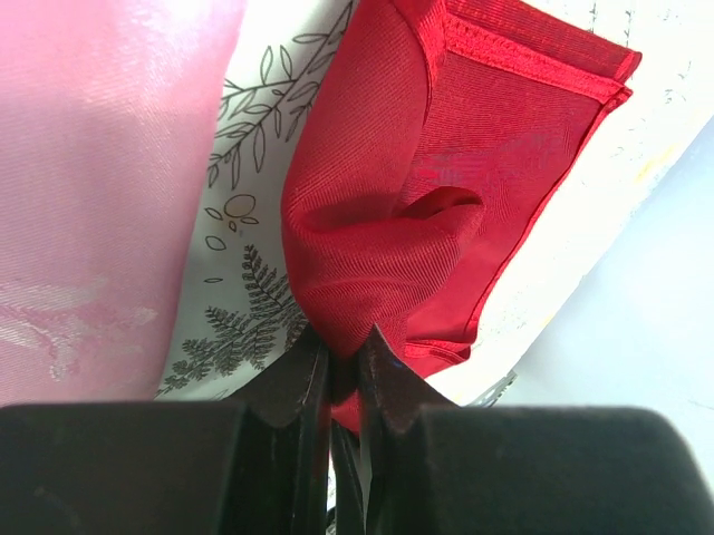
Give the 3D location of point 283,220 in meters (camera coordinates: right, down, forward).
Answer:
(-0.015, -0.012, 0.102)

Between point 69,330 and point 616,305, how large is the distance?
2.028 feet

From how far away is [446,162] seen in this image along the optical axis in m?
0.149

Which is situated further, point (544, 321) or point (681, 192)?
point (544, 321)

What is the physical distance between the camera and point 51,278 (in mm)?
74

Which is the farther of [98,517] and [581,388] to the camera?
[581,388]

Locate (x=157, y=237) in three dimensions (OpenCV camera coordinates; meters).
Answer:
(-0.036, -0.006, 0.081)

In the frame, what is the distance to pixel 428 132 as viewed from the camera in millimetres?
132

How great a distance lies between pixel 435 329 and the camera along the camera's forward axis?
0.230 meters

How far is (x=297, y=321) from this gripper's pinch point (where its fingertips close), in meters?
0.017

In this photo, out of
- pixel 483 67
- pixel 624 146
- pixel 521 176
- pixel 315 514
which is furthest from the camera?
pixel 624 146

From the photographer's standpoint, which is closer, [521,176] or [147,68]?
[147,68]

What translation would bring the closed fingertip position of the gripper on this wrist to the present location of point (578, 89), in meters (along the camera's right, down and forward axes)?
(0.094, -0.091, 0.025)

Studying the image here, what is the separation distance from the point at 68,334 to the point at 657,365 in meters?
0.636

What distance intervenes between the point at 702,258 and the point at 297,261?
1.810 ft

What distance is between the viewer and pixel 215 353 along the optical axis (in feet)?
0.438

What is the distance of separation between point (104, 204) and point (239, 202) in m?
0.034

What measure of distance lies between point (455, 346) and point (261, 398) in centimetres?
19.8

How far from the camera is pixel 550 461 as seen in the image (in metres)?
0.031

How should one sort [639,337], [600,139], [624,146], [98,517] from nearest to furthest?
[98,517]
[600,139]
[624,146]
[639,337]

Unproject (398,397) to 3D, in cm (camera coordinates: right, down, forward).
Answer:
(0.9, 2.3, 7.9)

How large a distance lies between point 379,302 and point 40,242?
75 mm

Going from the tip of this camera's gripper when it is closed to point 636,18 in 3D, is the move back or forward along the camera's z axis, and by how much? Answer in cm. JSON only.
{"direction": "forward", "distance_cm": 2.6}

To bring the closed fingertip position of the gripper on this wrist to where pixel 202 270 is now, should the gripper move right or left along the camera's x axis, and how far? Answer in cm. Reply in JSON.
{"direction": "left", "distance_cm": 3.5}

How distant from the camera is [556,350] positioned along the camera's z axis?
2.065 ft

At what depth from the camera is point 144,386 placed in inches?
4.07

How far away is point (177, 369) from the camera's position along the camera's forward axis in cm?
12.6
